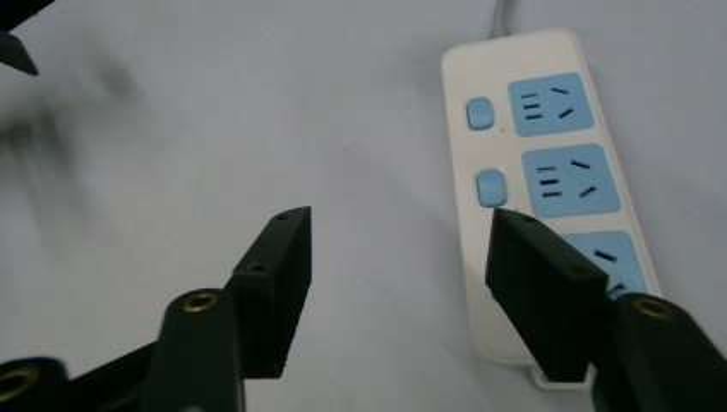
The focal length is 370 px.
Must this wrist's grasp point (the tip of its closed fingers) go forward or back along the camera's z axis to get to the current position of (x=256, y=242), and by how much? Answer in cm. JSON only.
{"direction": "back", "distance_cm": 2.7}

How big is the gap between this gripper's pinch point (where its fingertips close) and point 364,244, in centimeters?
9.4

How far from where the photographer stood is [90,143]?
0.303 m

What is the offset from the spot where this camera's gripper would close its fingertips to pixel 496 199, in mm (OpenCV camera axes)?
(50, -9, 53)

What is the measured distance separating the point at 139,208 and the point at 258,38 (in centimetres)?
16.0

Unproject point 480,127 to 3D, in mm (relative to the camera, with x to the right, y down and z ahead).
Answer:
(58, -38, 183)

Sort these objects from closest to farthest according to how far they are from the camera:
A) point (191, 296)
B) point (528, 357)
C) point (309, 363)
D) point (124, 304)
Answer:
point (191, 296) < point (528, 357) < point (309, 363) < point (124, 304)

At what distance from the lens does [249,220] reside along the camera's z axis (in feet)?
0.759

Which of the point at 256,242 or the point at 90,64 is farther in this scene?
the point at 90,64

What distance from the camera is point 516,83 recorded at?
18.8 centimetres

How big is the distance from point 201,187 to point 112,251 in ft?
0.243

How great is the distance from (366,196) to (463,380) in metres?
0.107

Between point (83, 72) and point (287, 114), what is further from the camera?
point (83, 72)

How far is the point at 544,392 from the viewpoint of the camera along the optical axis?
0.157 metres

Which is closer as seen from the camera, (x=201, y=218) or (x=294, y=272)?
(x=294, y=272)

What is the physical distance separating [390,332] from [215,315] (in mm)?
131

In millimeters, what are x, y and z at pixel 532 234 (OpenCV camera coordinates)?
(40, 7, 87)

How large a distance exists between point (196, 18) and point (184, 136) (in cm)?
13.2

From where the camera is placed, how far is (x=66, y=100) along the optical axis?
336 mm

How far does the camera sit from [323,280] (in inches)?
7.99

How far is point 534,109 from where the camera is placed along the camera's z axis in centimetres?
18.0

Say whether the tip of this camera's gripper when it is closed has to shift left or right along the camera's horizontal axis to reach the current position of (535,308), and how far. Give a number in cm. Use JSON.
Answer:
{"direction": "right", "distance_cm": 2.9}

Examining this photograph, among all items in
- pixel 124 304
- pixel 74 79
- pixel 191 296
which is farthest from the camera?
pixel 74 79

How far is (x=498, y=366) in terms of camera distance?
0.541ft

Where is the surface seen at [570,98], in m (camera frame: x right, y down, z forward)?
(0.099, -0.051, 0.178)

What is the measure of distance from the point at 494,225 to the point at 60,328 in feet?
0.903

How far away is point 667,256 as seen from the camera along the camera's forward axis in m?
0.166
